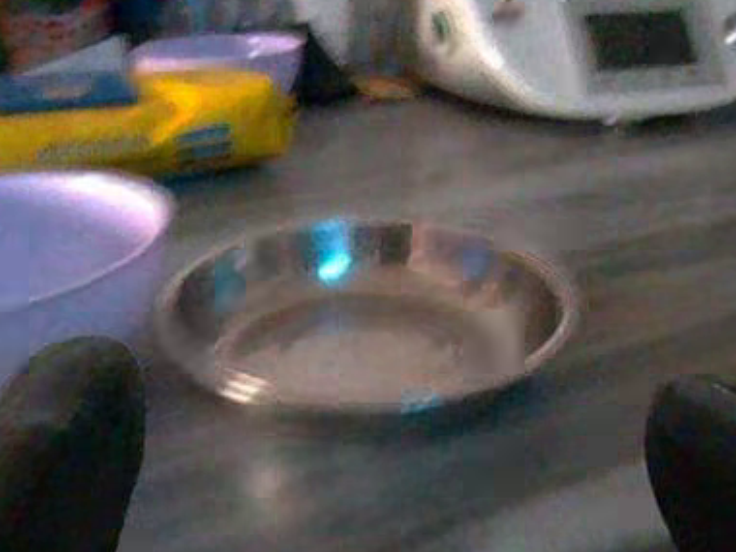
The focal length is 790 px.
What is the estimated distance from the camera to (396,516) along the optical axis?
226 millimetres

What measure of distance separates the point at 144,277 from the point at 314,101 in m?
0.484

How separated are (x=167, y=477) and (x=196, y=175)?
31.6 cm

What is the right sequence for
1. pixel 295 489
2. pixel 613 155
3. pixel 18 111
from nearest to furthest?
pixel 295 489 → pixel 18 111 → pixel 613 155

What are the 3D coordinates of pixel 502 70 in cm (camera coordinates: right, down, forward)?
(9.9, -15.1, 59.6)

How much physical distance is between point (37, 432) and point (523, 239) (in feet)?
1.192

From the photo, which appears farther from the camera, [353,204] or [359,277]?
[353,204]

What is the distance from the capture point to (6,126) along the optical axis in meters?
0.448

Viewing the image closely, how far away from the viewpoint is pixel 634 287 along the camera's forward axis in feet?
1.191

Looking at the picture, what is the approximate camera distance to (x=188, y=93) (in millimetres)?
497

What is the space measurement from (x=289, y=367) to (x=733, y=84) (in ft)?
1.617

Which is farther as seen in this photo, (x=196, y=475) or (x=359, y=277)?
(x=359, y=277)

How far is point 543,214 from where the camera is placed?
0.456m

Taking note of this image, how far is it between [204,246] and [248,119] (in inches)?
4.69

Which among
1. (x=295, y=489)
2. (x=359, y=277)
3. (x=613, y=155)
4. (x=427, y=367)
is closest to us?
(x=295, y=489)

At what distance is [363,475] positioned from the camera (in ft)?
0.796

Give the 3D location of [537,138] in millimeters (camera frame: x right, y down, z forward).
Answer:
(128, -104, 609)

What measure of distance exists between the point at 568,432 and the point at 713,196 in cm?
27.9

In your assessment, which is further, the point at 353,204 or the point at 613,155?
the point at 613,155

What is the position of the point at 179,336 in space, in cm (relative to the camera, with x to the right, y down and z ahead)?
(-6.7, 2.1, 27.4)

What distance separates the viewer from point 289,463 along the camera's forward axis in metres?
0.247

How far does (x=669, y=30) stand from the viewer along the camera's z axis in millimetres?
630

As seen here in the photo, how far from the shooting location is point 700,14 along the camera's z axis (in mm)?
640
